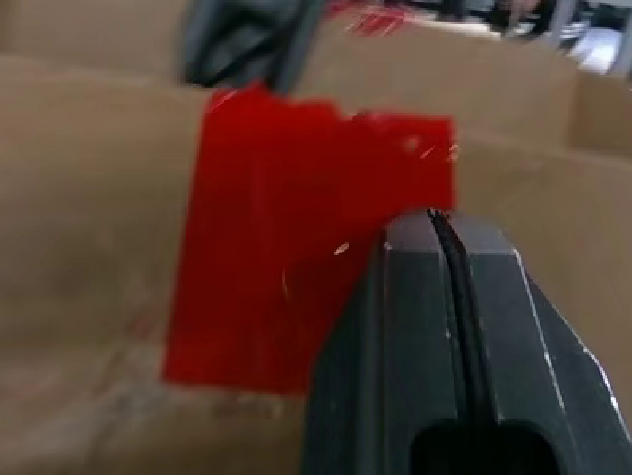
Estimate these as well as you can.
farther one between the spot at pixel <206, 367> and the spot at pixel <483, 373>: The spot at pixel <206, 367>.
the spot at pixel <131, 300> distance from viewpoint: 9.6 centimeters.
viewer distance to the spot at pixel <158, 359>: 9.3 centimeters.
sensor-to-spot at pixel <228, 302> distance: 9.6 centimeters.
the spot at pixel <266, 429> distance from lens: 8.9 centimeters.
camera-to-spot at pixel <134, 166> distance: 10.0 centimeters.
